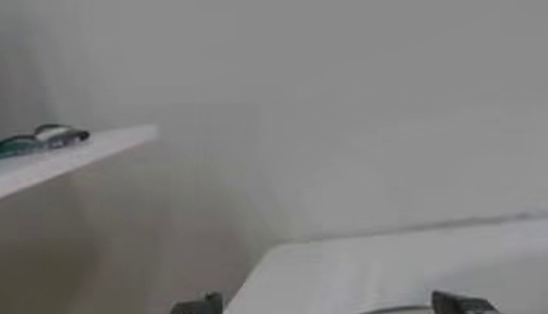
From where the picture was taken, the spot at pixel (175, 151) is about 31.1 in away.
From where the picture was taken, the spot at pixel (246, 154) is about 29.9 in away.
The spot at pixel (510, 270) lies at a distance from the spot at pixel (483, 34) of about 11.4 in.
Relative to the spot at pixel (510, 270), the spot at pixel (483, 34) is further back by 3.9 in.
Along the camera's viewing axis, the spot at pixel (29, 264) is 36.3 in out.
